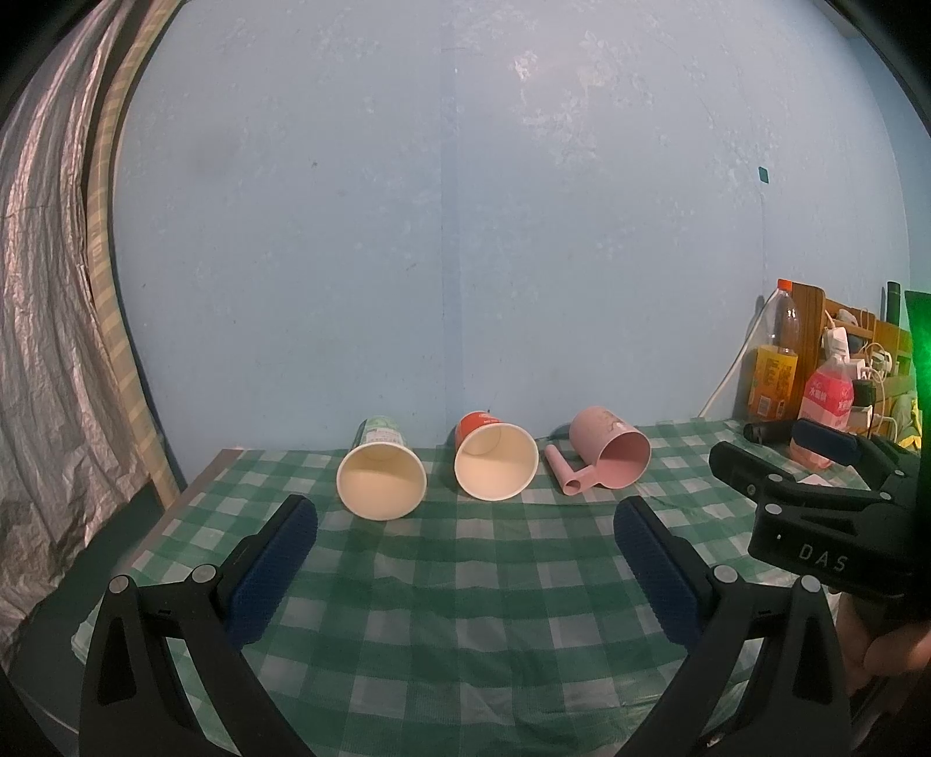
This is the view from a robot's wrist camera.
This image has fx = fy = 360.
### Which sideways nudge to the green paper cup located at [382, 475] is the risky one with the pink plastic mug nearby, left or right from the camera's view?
Right.

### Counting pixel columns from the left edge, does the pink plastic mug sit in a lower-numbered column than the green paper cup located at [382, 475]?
No.

